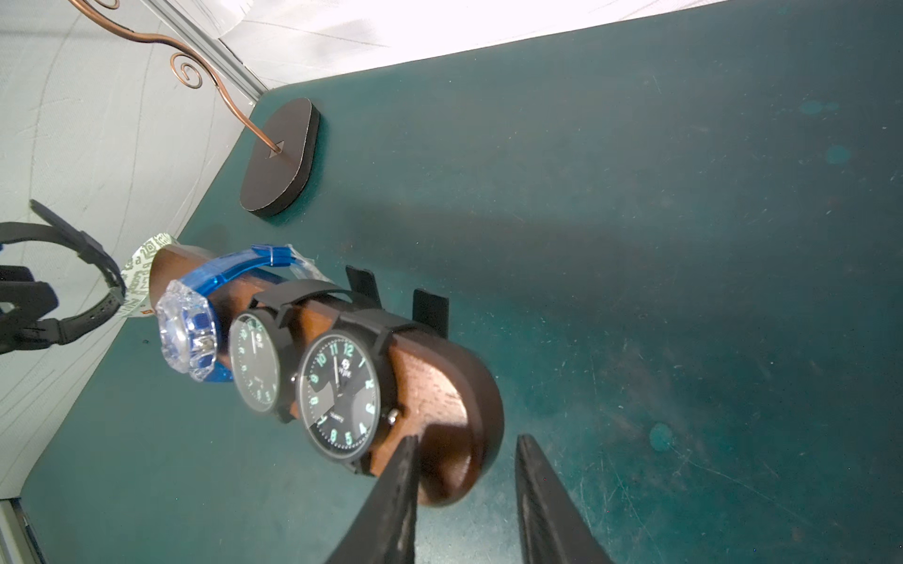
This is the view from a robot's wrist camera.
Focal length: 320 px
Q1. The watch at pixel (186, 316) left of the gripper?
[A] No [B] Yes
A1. [B]

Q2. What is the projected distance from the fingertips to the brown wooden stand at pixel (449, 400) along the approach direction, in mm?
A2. 7mm

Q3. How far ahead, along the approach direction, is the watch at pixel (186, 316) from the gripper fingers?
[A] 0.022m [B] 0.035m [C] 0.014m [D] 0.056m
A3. [D]

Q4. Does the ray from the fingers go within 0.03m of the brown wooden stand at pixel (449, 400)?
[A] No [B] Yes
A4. [B]

